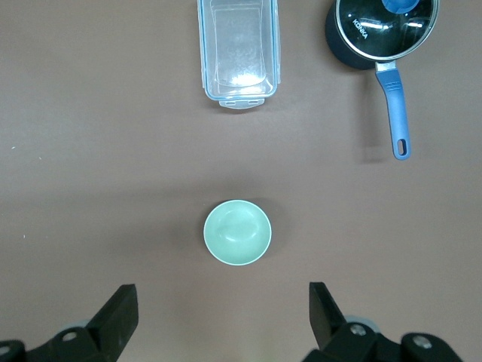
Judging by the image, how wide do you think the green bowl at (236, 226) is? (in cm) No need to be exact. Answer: 14 centimetres.
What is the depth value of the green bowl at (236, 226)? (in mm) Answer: 624 millimetres.
